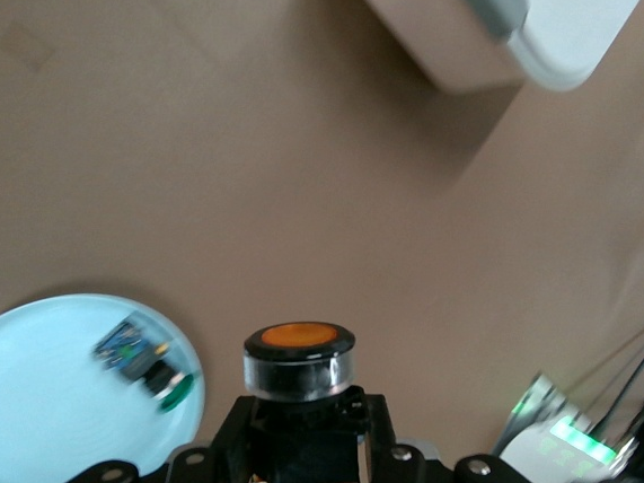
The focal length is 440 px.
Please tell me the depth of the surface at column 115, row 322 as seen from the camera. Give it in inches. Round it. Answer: 14 inches.
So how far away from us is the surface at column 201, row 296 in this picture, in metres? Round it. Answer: 0.39 metres.
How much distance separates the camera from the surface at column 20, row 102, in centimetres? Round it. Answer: 33 centimetres.
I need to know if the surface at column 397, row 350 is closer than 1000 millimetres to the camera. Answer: Yep.
